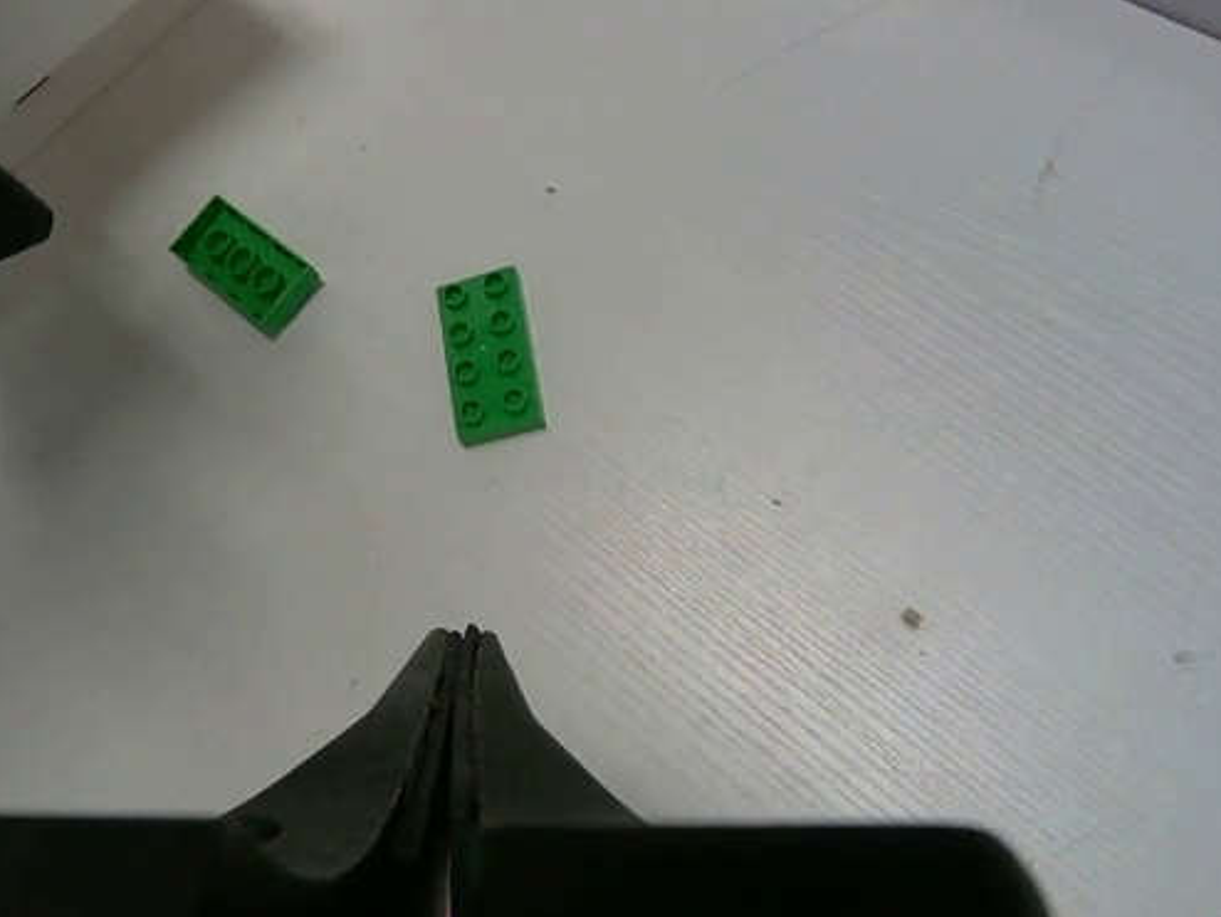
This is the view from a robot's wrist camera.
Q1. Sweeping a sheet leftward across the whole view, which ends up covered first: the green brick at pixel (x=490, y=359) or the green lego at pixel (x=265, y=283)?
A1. the green brick

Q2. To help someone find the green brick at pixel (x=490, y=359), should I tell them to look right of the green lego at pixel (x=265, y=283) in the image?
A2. yes

